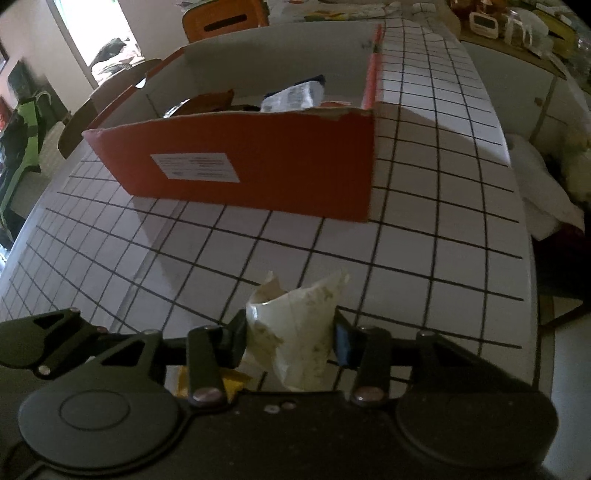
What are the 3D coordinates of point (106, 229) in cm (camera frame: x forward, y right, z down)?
(27.8, -22.1, -2.6)

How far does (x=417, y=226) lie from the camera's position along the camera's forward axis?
20.6cm

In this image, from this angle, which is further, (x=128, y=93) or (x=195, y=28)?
(x=195, y=28)

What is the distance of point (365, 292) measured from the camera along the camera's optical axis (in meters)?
0.188

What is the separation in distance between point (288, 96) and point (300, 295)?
0.570ft

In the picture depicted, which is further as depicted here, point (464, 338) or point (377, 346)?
point (464, 338)

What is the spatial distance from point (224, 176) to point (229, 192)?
0.023 metres

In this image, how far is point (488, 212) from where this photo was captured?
0.645 feet

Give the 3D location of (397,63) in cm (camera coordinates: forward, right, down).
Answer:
(35.6, 18.0, -31.3)

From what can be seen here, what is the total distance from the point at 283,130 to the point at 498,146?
0.865 ft

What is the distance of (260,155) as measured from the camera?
0.566ft

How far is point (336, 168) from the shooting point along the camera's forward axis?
166 mm

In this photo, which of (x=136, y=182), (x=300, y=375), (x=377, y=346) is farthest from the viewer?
(x=136, y=182)

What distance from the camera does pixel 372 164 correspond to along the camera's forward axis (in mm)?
158

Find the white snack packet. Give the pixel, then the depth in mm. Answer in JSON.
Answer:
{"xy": [295, 317], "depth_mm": 117}

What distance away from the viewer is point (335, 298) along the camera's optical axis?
0.125m

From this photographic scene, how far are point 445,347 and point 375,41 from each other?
23.8cm

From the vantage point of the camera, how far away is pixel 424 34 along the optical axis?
0.423m
